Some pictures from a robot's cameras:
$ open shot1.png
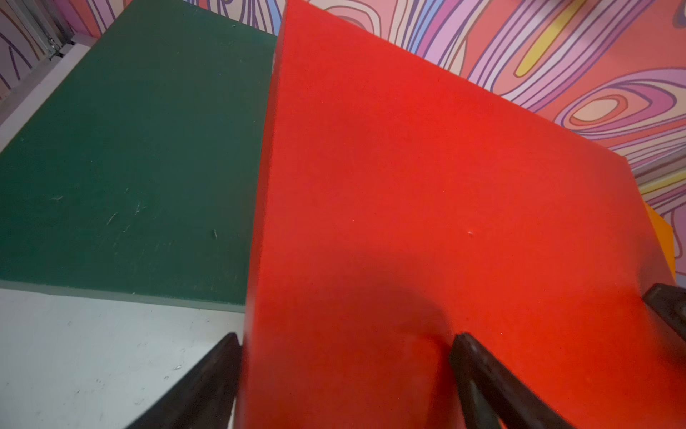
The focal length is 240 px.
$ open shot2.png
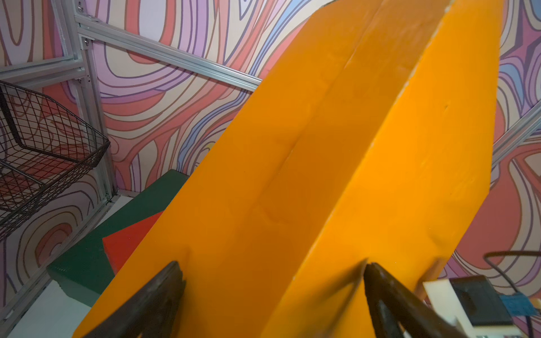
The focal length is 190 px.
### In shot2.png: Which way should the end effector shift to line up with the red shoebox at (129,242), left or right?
Left

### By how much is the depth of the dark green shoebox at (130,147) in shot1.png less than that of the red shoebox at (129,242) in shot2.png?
8.8 centimeters

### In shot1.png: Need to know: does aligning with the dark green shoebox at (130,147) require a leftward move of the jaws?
Yep

